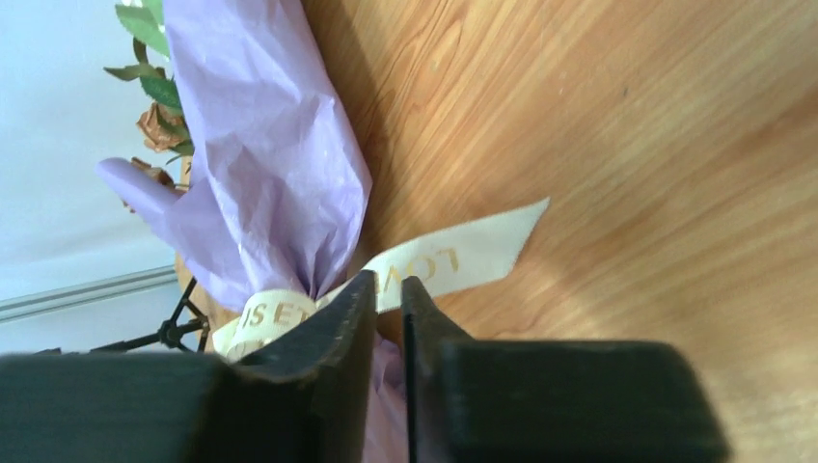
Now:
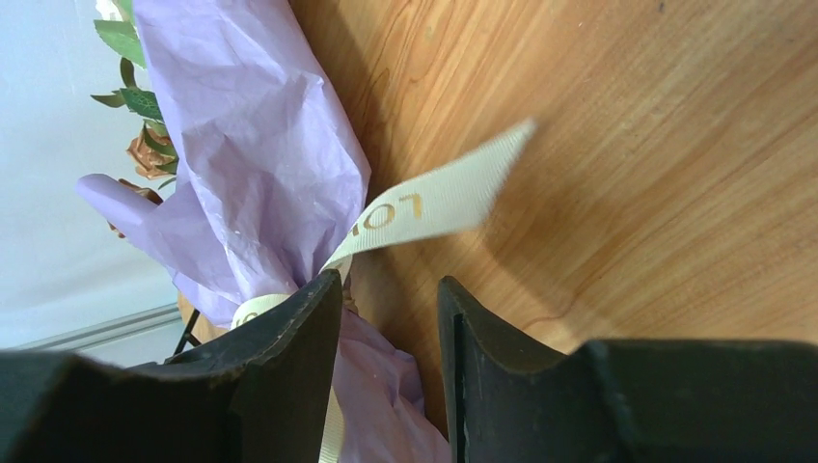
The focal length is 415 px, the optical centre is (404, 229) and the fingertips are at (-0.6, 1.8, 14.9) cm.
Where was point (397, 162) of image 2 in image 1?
[397, 175]
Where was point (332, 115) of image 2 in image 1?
[340, 133]
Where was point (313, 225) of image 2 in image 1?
[317, 227]
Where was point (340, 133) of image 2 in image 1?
[346, 150]
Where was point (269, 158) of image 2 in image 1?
[281, 166]
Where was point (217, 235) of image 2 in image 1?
[232, 234]
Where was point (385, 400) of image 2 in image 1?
[372, 387]
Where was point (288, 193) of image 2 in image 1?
[297, 197]
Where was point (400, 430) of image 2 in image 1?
[383, 413]
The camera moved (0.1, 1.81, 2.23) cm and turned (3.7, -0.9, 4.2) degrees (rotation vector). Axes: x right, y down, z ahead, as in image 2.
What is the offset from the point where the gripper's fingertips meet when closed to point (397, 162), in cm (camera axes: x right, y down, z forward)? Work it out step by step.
In image 1: (397, 175)
Lens distortion: small
With the camera's turn undone = (397, 175) rotated by (-3.7, 0.9, -4.2) degrees = (401, 202)
Disparity in y = 202 - 162 = 40 px
Pixels from centre = 202 - 229 = -27 px
Depth = (focal length * move down - pixels from centre * move ahead) / disparity = (415 * 1.81 - (-27) * 2.23) / 40 = (751.15 - (-60.21)) / 40 = 811.36 / 40 = 20.3 cm
Right of the camera = (x - centre x) * depth / focal length = (397 - 404) * 20.3 / 415 = -0.3 cm
Down from the camera = (y - centre y) * depth / focal length = (162 - 229) * 20.3 / 415 = -3.3 cm
From the fingertips = (right, down, depth) - fingertips = (-0.3, -3.3, 20.3) - (-0.6, 1.8, 14.9) = (0.3, -5.1, 5.4) cm
Would the fingertips close on that exact spot? no
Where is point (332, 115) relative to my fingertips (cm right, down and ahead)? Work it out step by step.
In image 1: (340, 133)
Lens distortion: small
With the camera's turn undone = (340, 133) rotated by (-3.7, 0.9, -4.2) degrees = (342, 166)
Disparity in y = 166 - 115 = 51 px
Pixels from centre = 166 - 229 = -63 px
Depth = (focal length * move down - pixels from centre * move ahead) / disparity = (415 * 1.81 - (-63) * 2.23) / 51 = (751.15 - (-140.49)) / 51 = 891.64 / 51 = 17.5 cm
Right of the camera = (x - centre x) * depth / focal length = (332 - 404) * 17.5 / 415 = -3.0 cm
Down from the camera = (y - centre y) * depth / focal length = (115 - 229) * 17.5 / 415 = -4.8 cm
From the fingertips = (right, down, depth) - fingertips = (-3.0, -4.8, 17.5) - (-0.6, 1.8, 14.9) = (-2.4, -6.6, 2.6) cm
Would the fingertips close on that exact spot? no
